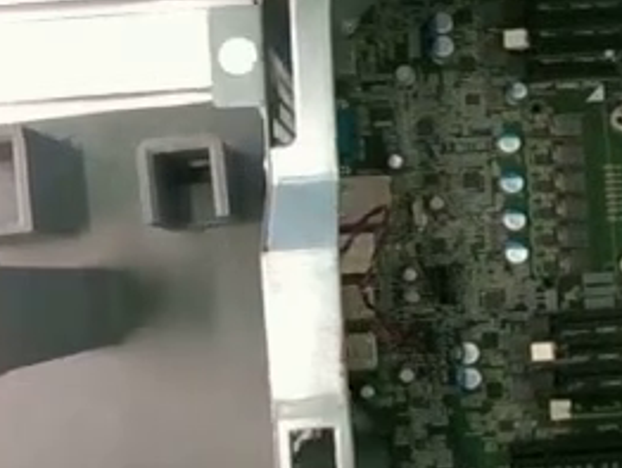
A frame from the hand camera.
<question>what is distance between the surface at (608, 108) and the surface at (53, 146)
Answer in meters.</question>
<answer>Roughly 0.210 m.</answer>
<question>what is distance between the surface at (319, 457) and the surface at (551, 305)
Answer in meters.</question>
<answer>Roughly 0.170 m.</answer>
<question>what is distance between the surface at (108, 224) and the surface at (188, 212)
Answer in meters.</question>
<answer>Roughly 0.034 m.</answer>
